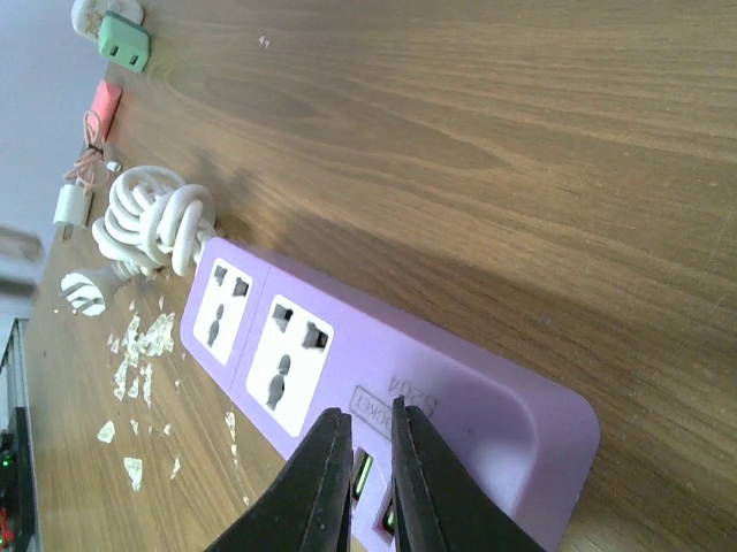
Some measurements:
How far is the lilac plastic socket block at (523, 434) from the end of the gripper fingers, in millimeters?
31 mm

